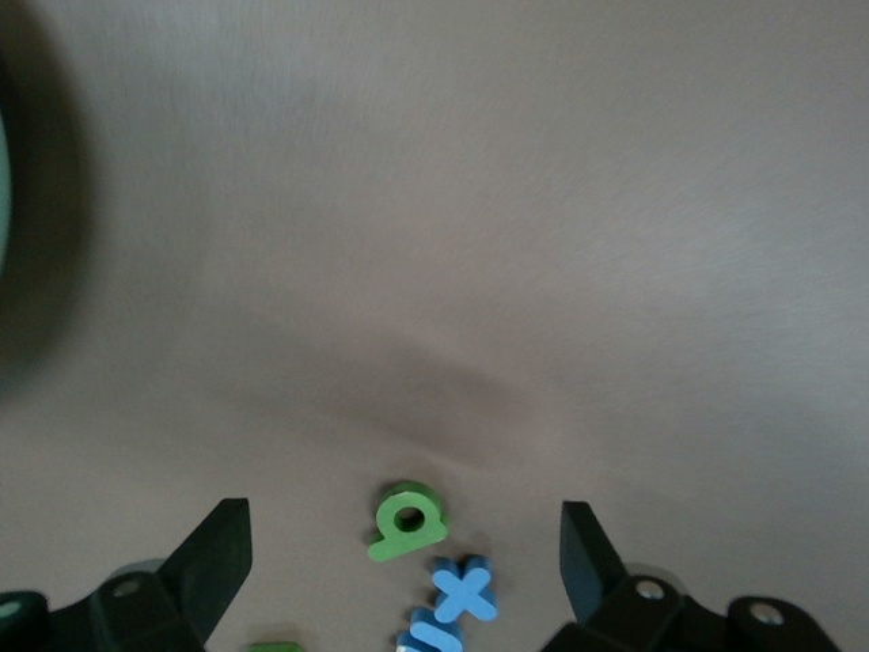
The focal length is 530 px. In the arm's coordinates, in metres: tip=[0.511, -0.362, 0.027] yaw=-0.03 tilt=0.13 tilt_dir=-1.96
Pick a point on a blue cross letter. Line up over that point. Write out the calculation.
Blue cross letter: at (463, 591)
Going straight down, the gripper lands at: (415, 477)
Error right in the picture ≈ 0.017 m
Error up in the picture ≈ -0.046 m
Picture right, in the arm's axes = (cos(yaw), sin(yaw)) = (cos(-0.03), sin(-0.03)) = (1.000, -0.030)
Picture up, in the arm's axes = (-sin(yaw), cos(yaw)) = (0.030, 1.000)
Move = error right * picture right + error up * picture up = 0.017 * (1.000, -0.030) + (-0.046) * (0.030, 1.000) = (0.016, -0.047) m
Goal = tip + move = (0.511, -0.362) + (0.016, -0.047) = (0.527, -0.409) m
Length of the move = sqrt(0.016^2 + (-0.047)^2) = 0.050 m
Lined up before moving (within 0.02 m)? 0.050 >= 0.02, so no
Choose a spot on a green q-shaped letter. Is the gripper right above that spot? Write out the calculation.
Green q-shaped letter: at (405, 520)
Going straight down, the gripper lands at: (415, 477)
Error right in the picture ≈ -0.005 m
Error up in the picture ≈ -0.019 m
Picture right, in the arm's axes = (cos(yaw), sin(yaw)) = (cos(-0.03), sin(-0.03)) = (1.000, -0.030)
Picture up, in the arm's axes = (-sin(yaw), cos(yaw)) = (0.030, 1.000)
Move = error right * picture right + error up * picture up = -0.005 * (1.000, -0.030) + (-0.019) * (0.030, 1.000) = (-0.006, -0.019) m
Goal = tip + move = (0.511, -0.362) + (-0.006, -0.019) = (0.505, -0.381) m
Length of the move = sqrt((-0.006)^2 + (-0.019)^2) = 0.01992 m
Lined up (within 0.02 m)? 0.01992 < 0.02, so yes
